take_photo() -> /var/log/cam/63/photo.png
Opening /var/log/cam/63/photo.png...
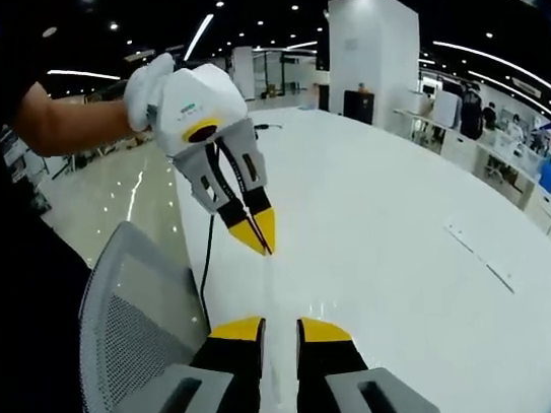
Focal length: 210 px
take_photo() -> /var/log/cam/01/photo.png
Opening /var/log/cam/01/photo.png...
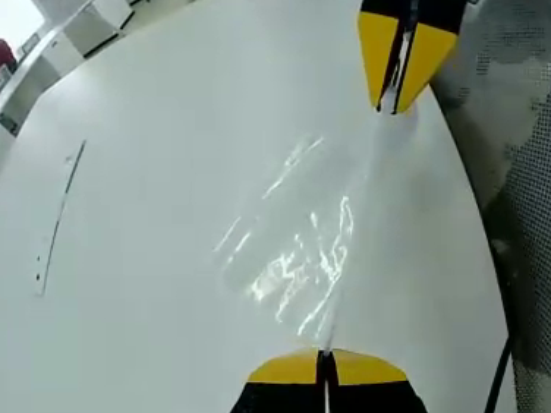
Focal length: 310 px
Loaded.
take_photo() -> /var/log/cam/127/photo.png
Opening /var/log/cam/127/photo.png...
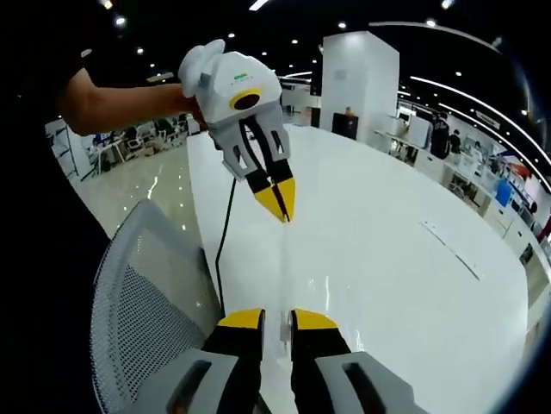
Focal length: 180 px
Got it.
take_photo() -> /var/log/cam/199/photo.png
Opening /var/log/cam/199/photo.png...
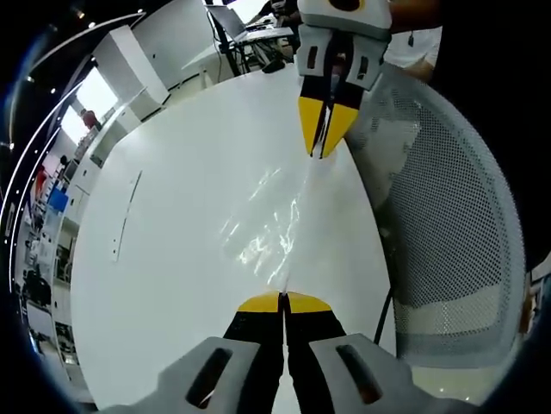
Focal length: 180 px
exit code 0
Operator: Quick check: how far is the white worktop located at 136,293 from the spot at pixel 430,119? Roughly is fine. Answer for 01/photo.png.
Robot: 36 cm
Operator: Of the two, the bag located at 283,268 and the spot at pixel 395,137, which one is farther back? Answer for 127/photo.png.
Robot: the spot at pixel 395,137
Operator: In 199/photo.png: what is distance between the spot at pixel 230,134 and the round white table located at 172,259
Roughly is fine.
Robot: 30 cm
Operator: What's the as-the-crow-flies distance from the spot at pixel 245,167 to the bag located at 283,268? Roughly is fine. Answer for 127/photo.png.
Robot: 20 cm
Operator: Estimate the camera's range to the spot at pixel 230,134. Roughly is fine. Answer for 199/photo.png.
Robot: 40 cm
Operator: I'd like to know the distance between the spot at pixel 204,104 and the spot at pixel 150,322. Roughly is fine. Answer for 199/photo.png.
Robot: 67 cm
